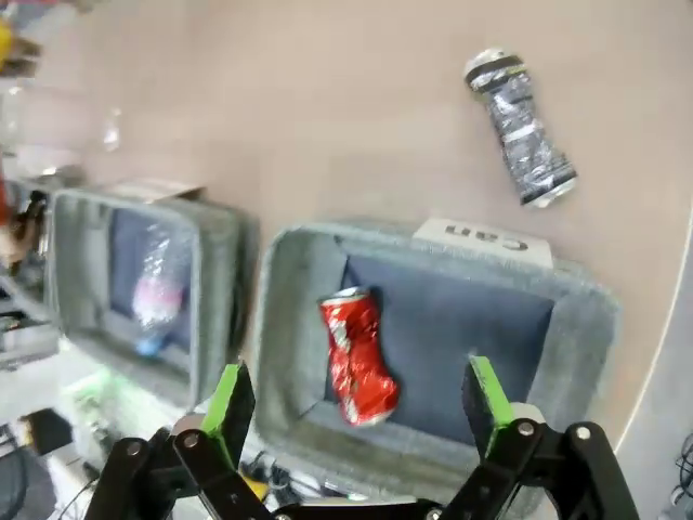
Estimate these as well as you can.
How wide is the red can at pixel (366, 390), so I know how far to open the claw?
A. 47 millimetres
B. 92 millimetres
A

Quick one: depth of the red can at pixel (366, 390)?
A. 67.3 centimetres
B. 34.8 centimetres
B

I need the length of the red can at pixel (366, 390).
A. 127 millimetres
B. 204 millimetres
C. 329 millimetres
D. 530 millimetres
A

